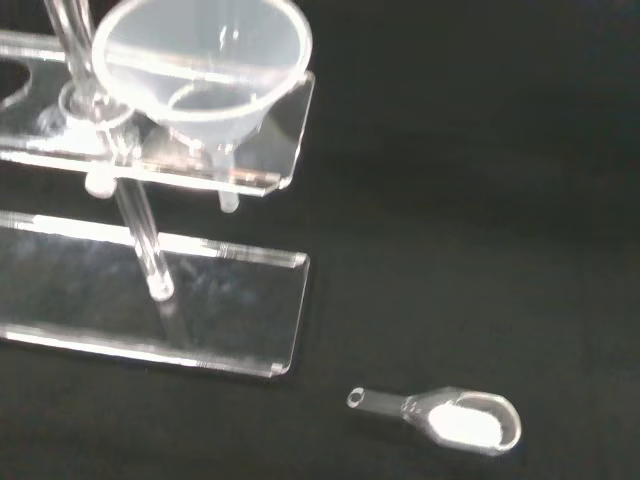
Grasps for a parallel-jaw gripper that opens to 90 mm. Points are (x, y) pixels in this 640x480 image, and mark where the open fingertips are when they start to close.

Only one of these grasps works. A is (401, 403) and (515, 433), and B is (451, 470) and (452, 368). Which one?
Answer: B

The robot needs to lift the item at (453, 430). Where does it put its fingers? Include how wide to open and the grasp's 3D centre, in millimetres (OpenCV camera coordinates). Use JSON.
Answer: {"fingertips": [[451, 475], [487, 368]], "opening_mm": 77, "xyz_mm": [94, 113, 391]}

